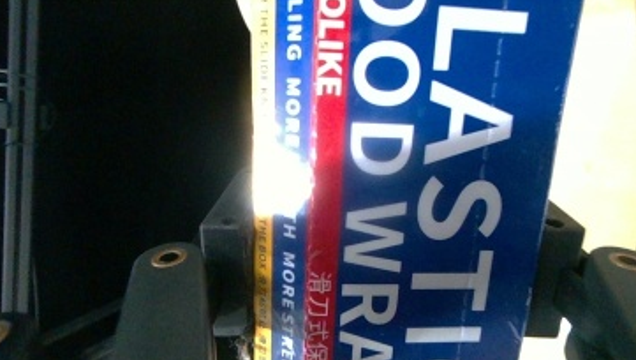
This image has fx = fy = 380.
1. Say the depth of the spot at pixel <162, 15>.
In camera coordinates, the spot at pixel <162, 15> has a depth of 82.9 centimetres.
2. In terms of distance from the camera, does the spot at pixel <302, 145> exceed the spot at pixel <25, 131>?
no
3. Guess how far the spot at pixel <543, 32> is from the lens.
The z-distance from the camera to the spot at pixel <543, 32> is 6.1 centimetres.
4. Would the spot at pixel <402, 41> be more than 8.3 centimetres from the camera in this shot?
no
5. Distance, the spot at pixel <562, 60> to the spot at pixel <302, 145>?
The actual distance between the spot at pixel <562, 60> and the spot at pixel <302, 145> is close to 4.6 centimetres.
6. Estimate how far the spot at pixel <406, 221> lies from the spot at pixel <162, 15> in the physical scene.
The vector from the spot at pixel <162, 15> to the spot at pixel <406, 221> has a length of 91.1 centimetres.
